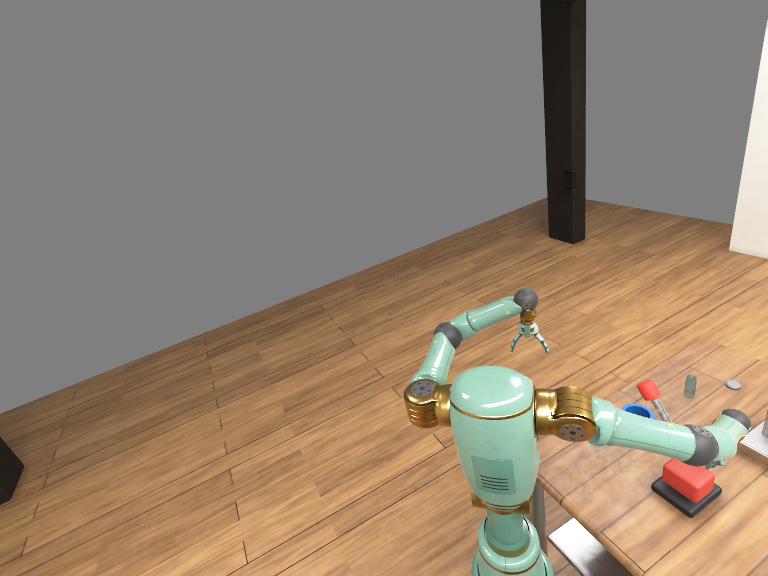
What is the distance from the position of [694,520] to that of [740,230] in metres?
3.509

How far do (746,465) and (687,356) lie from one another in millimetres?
529

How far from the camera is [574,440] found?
91.8 cm

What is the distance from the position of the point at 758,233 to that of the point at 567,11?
96.76 inches

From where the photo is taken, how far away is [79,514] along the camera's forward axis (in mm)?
2649

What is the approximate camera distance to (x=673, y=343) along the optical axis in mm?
2892

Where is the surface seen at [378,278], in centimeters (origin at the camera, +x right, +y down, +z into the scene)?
(-6.2, -10.7, 480.2)

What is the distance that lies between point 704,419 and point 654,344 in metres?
1.668

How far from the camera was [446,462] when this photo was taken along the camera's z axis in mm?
2423

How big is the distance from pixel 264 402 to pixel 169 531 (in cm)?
103.1

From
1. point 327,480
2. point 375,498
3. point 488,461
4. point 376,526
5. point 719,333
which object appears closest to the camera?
point 488,461

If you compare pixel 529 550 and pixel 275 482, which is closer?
pixel 529 550

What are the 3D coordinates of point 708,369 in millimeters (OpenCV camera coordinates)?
(1249, 314, 1634)

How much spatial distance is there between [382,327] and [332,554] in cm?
202.3

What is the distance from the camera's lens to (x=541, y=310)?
11.706ft

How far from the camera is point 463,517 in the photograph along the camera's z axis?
211.4 cm

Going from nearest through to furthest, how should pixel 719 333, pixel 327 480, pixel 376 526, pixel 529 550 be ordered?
pixel 529 550
pixel 376 526
pixel 327 480
pixel 719 333

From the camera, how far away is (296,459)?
2.677 m

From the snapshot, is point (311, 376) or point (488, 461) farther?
point (311, 376)

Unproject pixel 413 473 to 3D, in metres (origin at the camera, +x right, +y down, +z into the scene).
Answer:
(0.167, 1.050, 2.403)

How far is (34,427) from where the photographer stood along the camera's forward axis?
360.1 cm

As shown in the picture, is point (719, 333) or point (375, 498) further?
point (719, 333)

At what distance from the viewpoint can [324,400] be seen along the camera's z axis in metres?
3.125
